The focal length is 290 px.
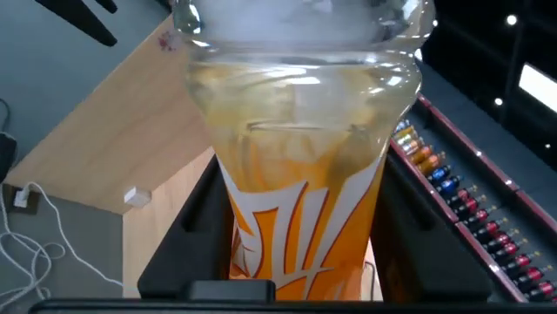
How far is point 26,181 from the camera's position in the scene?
1085 millimetres

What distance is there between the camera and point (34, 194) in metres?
1.180

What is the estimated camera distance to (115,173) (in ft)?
3.847

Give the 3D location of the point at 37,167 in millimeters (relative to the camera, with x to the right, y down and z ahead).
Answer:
(-884, 41, 1057)

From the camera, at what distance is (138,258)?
1.265 m

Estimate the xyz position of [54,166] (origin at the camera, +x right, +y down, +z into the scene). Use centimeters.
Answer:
(-83.4, 3.5, 107.1)

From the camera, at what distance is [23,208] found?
3.713 ft

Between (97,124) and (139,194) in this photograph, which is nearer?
(97,124)

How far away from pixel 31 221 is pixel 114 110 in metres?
0.590

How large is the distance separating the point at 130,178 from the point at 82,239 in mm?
308

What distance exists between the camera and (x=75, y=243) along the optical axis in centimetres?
114.5

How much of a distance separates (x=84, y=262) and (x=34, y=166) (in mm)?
414

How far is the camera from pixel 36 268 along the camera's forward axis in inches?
39.89

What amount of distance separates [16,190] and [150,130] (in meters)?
0.627

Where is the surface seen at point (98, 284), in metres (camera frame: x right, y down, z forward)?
(-0.691, 0.499, 1.110)

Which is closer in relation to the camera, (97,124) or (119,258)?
(97,124)

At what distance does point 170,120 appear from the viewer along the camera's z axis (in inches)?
42.36

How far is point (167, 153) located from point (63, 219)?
19.73 inches

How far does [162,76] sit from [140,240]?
2.556ft

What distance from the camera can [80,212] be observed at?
1.241 meters
